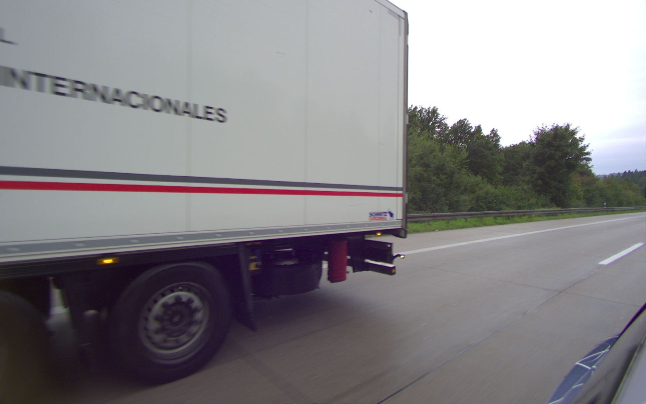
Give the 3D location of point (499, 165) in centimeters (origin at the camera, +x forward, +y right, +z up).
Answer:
(7087, 3833, 671)

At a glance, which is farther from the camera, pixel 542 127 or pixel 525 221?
pixel 542 127

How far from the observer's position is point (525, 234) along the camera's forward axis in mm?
14143

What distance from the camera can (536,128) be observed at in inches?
1638

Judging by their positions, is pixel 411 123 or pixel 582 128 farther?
pixel 582 128

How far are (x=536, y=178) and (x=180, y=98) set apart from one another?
144 ft

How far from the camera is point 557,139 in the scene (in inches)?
1459

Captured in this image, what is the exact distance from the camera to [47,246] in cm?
206

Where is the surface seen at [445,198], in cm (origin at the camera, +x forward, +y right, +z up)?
(2703, 1028, -2)

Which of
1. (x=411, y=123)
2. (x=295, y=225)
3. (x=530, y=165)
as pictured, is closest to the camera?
(x=295, y=225)

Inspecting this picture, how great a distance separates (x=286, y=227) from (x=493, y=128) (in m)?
87.7

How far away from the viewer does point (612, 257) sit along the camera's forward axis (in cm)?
847

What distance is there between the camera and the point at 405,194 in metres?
20.7

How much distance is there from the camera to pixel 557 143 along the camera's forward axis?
122 ft

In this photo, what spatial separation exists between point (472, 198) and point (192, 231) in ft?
109

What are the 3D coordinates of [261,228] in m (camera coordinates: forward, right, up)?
(2.95, -0.51, -0.26)

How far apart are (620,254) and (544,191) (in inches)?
1333

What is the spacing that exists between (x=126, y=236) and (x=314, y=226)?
1688mm

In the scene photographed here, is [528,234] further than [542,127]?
No

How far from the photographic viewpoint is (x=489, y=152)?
70344 millimetres

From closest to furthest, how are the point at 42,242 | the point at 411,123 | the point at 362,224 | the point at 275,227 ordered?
the point at 42,242 → the point at 275,227 → the point at 362,224 → the point at 411,123

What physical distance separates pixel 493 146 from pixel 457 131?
840cm

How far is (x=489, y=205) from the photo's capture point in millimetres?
29094
